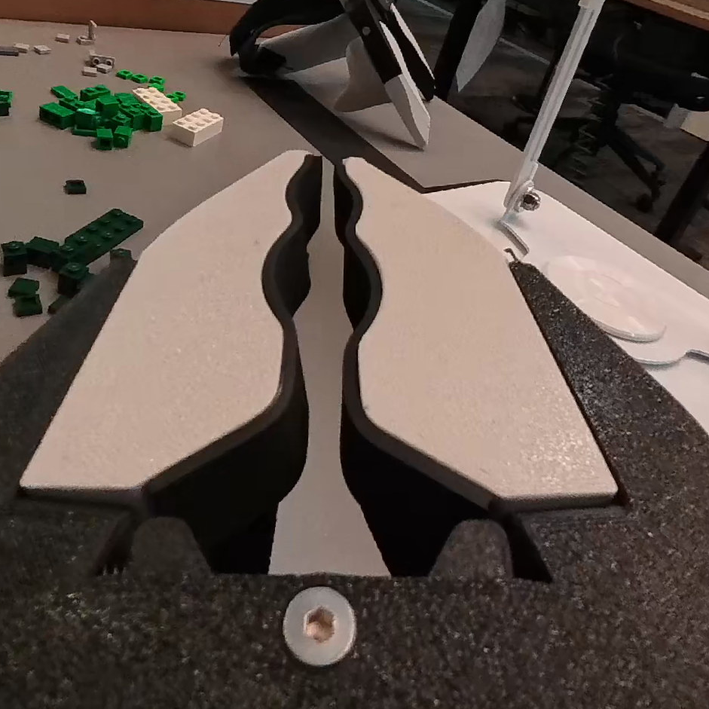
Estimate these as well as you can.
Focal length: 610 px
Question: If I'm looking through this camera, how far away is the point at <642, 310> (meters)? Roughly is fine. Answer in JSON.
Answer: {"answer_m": 0.31}

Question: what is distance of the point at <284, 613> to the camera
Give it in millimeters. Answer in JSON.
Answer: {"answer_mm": 57}

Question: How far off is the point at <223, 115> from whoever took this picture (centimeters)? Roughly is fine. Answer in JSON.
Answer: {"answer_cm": 37}

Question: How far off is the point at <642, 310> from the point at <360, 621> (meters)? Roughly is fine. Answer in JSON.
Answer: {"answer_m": 0.30}

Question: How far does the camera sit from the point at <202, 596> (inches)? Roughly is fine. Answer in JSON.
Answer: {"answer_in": 2}

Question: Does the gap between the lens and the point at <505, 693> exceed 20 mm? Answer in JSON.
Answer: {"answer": true}

